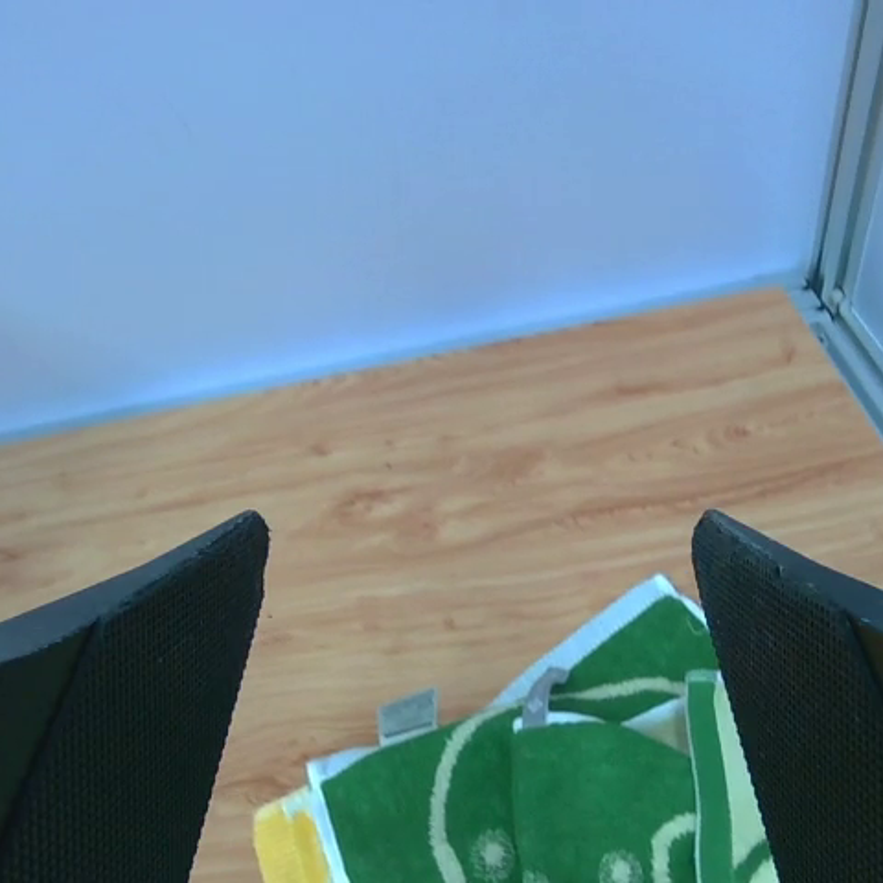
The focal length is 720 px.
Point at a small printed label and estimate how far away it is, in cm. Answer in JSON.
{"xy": [409, 716], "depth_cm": 35.9}
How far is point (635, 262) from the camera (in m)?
0.603
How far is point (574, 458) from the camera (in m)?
0.509
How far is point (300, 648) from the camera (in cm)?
44.5
